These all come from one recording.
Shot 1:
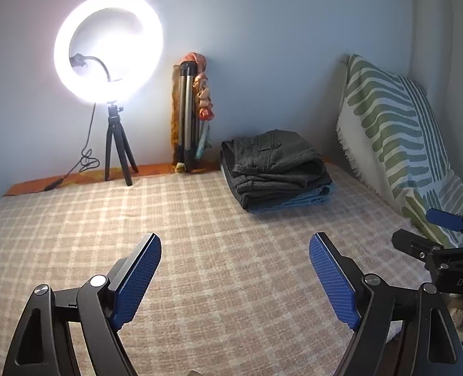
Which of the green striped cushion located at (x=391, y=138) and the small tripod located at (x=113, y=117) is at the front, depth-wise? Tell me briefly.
The small tripod, I think.
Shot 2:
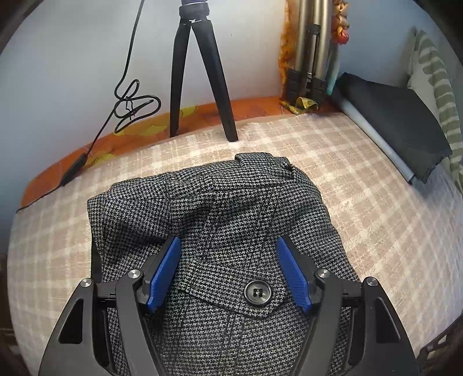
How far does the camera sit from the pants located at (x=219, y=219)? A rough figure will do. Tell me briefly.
Estimated at 13 cm.
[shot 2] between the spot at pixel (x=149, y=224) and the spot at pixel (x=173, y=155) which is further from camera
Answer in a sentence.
The spot at pixel (x=173, y=155) is farther.
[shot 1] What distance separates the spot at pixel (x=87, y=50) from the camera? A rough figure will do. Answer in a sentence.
I'd estimate 36 cm.
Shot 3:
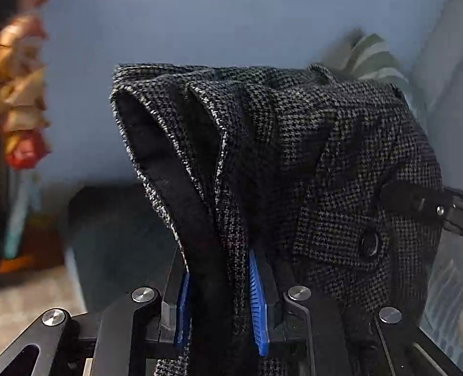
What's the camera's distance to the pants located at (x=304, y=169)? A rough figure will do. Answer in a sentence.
The depth is 13 cm.
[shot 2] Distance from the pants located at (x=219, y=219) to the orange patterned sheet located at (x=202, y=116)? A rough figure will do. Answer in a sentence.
It comes to 19 cm.
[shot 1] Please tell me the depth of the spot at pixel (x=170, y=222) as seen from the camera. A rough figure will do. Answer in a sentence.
That's 43 cm.
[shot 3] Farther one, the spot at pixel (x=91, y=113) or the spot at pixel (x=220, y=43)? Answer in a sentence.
The spot at pixel (x=220, y=43) sits farther back.
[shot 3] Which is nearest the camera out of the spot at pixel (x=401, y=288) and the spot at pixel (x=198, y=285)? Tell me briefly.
Looks like the spot at pixel (x=198, y=285).
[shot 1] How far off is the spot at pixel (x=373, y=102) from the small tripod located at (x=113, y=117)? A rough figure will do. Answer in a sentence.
That's roughly 77 cm.
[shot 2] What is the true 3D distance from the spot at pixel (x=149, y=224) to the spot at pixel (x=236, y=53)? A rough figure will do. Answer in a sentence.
They're about 26 cm apart.
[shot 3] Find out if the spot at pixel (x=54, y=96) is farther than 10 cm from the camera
yes
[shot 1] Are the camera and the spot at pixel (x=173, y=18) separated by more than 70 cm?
no
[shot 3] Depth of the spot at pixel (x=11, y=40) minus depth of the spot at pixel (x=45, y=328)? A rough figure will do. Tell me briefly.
Looks like 7 cm.
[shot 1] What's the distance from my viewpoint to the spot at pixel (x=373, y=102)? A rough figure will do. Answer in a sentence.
The spot at pixel (x=373, y=102) sits about 58 cm away.
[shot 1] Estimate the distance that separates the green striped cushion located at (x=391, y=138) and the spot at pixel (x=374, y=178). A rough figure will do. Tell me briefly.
About 14 cm.
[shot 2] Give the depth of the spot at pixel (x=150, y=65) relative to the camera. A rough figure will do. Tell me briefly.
Depth: 16 cm.
